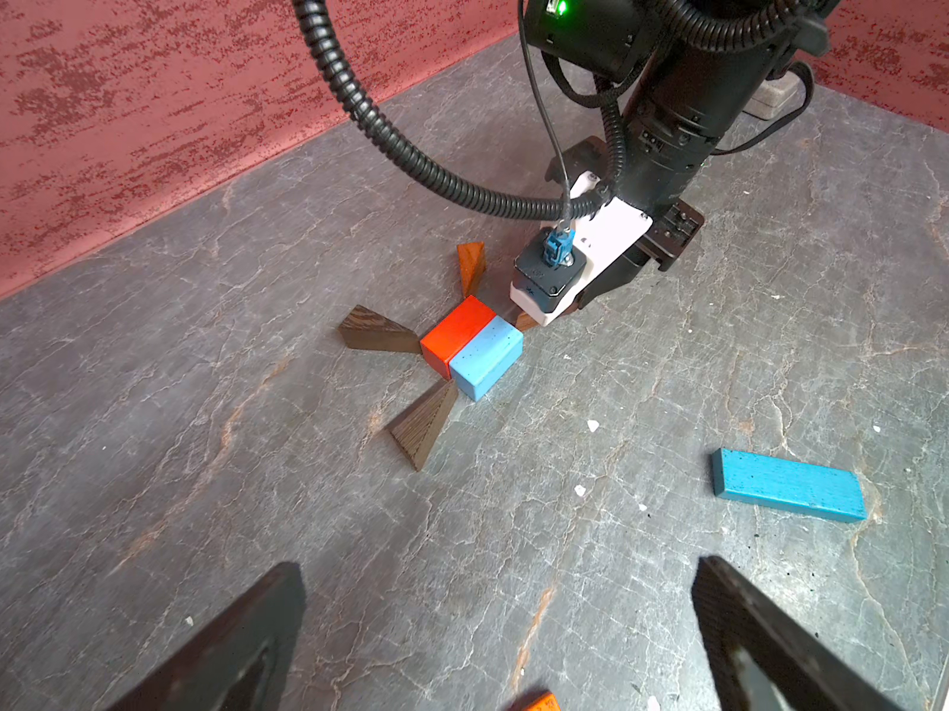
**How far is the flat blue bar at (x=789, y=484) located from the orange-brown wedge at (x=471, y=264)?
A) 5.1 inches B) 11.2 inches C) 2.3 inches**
B) 11.2 inches

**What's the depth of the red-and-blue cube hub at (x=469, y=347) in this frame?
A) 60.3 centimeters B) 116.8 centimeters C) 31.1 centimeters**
C) 31.1 centimeters

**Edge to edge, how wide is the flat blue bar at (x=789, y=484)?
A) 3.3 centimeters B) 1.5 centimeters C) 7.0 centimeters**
A) 3.3 centimeters

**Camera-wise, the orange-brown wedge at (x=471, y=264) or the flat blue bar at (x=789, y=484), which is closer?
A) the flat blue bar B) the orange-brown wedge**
A) the flat blue bar

